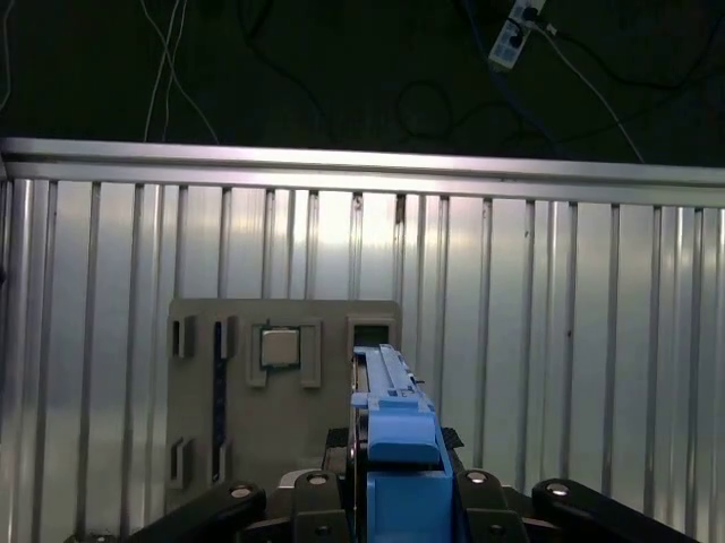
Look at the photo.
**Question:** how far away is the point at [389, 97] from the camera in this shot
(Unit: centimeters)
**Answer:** 126.1

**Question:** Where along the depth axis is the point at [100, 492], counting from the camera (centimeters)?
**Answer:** 40.4

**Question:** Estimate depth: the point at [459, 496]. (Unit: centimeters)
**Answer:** 10.8

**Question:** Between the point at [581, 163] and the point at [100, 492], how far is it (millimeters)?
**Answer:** 535

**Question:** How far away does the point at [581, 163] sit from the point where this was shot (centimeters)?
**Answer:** 41.4

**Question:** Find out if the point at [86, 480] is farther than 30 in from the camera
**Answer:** nope

